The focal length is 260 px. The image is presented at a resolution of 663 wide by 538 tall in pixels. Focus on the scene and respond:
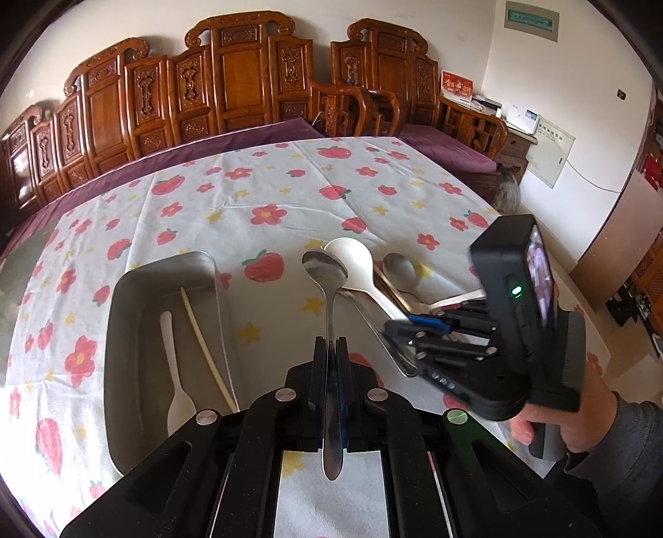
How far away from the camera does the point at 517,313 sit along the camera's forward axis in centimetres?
10.1

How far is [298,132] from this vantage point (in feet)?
3.034

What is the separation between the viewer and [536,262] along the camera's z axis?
0.332 ft

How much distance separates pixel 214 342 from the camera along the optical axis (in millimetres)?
229

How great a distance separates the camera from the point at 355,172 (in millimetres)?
475

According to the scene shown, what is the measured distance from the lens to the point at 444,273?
311 millimetres

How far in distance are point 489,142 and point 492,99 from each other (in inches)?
29.13

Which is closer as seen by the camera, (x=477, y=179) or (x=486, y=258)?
(x=486, y=258)

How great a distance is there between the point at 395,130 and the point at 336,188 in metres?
0.508

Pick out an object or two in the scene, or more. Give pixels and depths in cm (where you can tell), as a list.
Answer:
- white spoon (176, 372): 19.9 cm
- metal spoon (325, 269)
- metal tray (124, 331): 19.3 cm
- strawberry-and-flower tablecloth (269, 198): 39.3 cm

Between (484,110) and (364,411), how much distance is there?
1.901 meters

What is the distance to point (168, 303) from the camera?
0.249 meters

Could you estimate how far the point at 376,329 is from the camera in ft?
0.830

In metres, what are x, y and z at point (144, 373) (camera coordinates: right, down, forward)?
(-0.189, 0.093, 0.195)

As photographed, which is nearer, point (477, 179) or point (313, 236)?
point (313, 236)

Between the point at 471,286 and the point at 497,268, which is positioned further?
the point at 471,286

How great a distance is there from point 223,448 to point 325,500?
151mm

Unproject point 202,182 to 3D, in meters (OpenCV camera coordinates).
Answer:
(-0.252, -0.195, 0.429)
